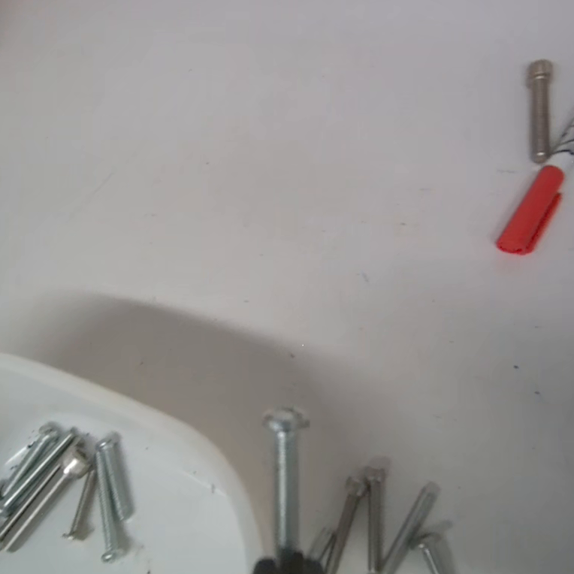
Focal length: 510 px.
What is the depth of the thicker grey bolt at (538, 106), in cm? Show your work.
True size ≈ 5.1 cm
Opposite edges: (536, 162), (540, 59)
Size in the image = √((540 - 536)² + (162 - 59)²) = 103 px
Distance from the camera = focal length × true size / size in the image = 510 × 5.1 / 103 = 25.3 cm
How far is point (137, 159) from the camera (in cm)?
28.6
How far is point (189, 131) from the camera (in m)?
0.285
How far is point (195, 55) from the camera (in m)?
0.305
